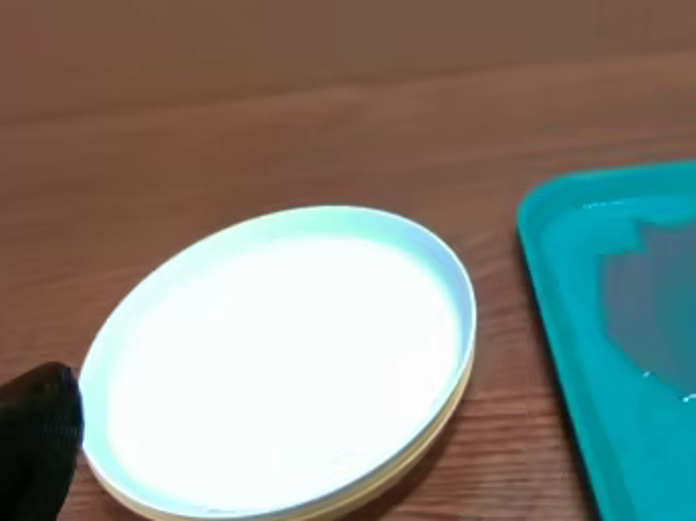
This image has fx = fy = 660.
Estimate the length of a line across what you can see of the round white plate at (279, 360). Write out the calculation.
Actual span: about 17.8 cm
Edge pixels: (87, 457), (463, 269)
Span in pixels = sqrt((463 - 87)^2 + (457 - 269)^2) = 420 px
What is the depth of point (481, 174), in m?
0.451
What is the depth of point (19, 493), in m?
0.082
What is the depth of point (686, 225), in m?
0.371
